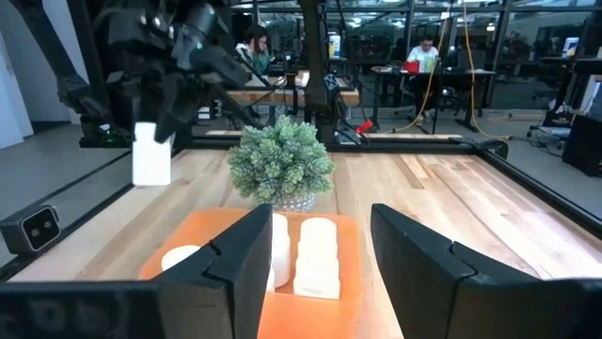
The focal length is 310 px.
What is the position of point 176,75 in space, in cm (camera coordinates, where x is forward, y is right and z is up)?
(34.1, -13.7, 10.4)

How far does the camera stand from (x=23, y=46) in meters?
3.72

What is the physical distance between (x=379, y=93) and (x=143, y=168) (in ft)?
12.13

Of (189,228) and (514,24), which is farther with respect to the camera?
(514,24)

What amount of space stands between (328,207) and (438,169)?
0.30 meters

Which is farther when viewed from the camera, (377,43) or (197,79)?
(377,43)

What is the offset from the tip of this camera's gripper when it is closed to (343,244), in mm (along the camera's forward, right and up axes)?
(198, 35, -56)

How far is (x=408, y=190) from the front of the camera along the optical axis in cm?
55.5

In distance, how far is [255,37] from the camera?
8.488ft

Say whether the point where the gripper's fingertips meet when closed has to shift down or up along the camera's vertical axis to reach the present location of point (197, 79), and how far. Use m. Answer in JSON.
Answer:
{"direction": "up", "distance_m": 0.121}

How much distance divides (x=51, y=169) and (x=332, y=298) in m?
3.77

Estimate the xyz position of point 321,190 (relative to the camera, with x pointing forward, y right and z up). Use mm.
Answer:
(420, 31, -29)

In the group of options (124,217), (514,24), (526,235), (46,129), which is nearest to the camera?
(526,235)

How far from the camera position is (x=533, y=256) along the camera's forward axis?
377 mm

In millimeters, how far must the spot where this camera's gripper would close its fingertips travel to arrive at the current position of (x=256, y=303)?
39

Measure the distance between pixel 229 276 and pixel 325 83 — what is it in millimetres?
649

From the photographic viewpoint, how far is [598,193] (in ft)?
8.01

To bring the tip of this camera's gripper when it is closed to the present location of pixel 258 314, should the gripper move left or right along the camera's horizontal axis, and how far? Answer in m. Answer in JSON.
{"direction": "left", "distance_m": 0.022}

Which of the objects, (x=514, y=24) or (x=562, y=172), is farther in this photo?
(x=514, y=24)

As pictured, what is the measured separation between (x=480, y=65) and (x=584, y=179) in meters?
1.73

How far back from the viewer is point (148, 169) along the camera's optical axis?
0.34 m

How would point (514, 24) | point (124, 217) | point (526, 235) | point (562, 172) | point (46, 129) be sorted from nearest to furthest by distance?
point (526, 235)
point (124, 217)
point (562, 172)
point (514, 24)
point (46, 129)

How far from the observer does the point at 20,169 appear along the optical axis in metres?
3.03

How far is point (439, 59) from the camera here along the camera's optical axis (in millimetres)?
3338

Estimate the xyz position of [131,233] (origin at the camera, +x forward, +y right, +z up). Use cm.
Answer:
(42.7, -23.5, -8.9)

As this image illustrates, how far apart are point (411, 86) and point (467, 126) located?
882 mm

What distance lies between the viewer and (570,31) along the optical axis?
353.9cm
